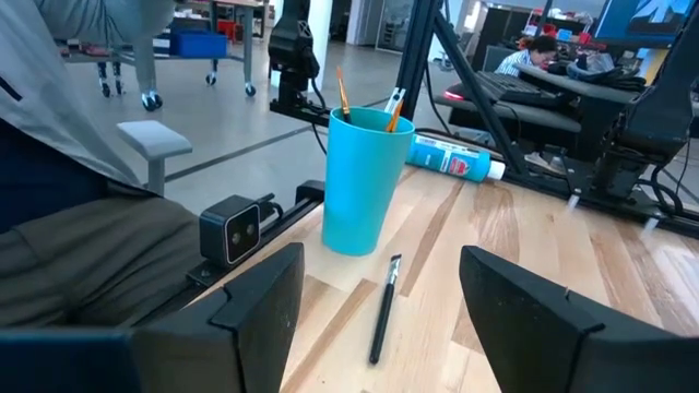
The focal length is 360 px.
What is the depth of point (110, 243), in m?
0.44
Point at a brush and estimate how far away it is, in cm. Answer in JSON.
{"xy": [383, 310], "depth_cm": 28.3}
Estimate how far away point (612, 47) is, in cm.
110.9
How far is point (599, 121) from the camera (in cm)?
80.2
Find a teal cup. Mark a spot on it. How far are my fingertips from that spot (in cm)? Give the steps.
Where the fingertips would meet: pixel (384, 258), depth ~ 10.9 cm
Teal cup: pixel (360, 180), depth ~ 30.8 cm
Forward = object depth - fingertip depth = 30.8 - 10.9 = 19.9 cm
Right of the fingertips ~ -0.1 cm
Down from the fingertips ~ -3.3 cm
Total distance = sqrt(forward**2 + right**2 + down**2) = sqrt(19.9**2 + (-0.1)**2 + (-3.3)**2) = 20.2 cm
